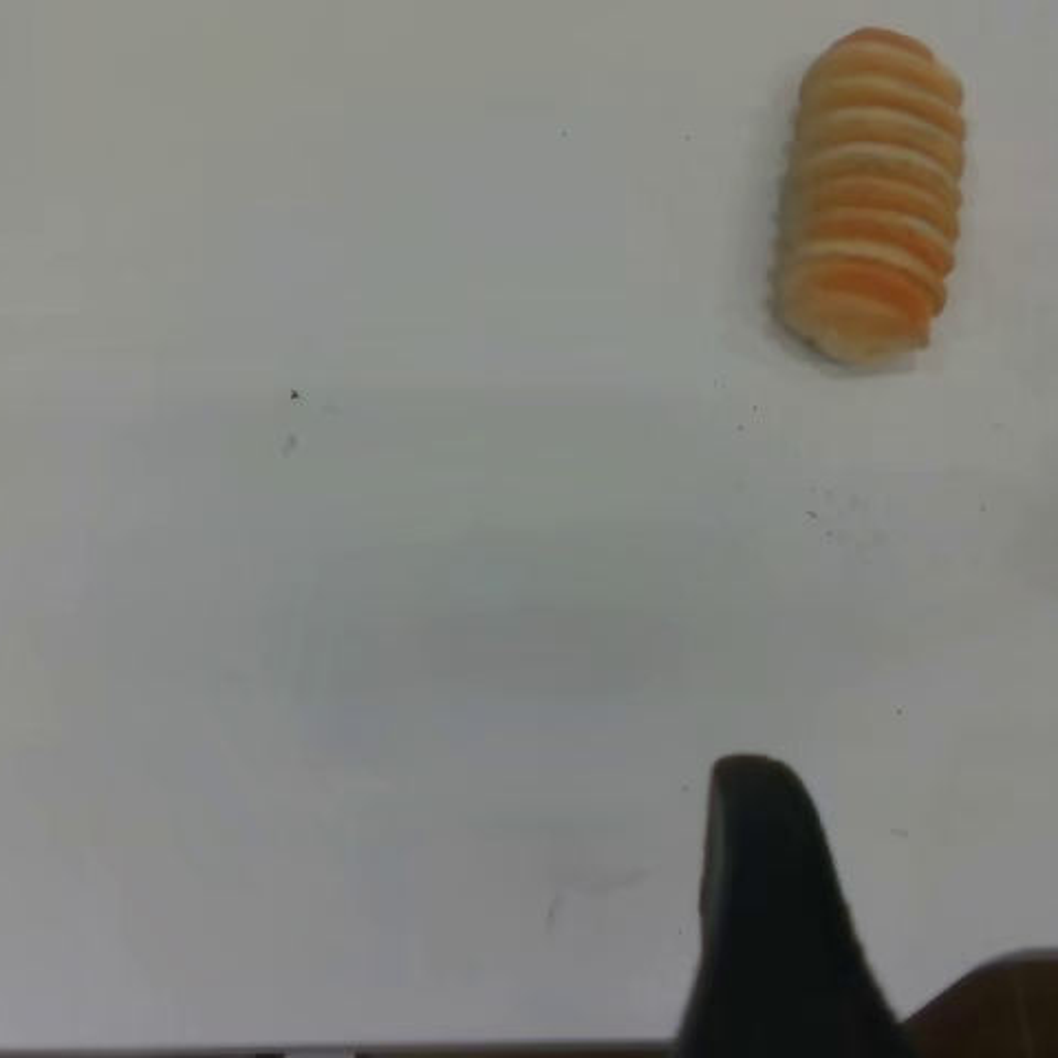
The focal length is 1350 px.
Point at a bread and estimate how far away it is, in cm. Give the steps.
Pixel: (869, 225)
Edge pixels: (785, 189), (958, 204)
Apparent size = √((958 − 785)² + (204 − 189)²) = 174 px
Physical size ≈ 6.4 cm
Depth = focal length × physical size / apparent size = 1350 × 6.4 / 174 = 49.7 cm
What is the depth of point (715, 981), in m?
0.090
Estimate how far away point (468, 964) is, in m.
0.417
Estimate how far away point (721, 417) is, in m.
0.504
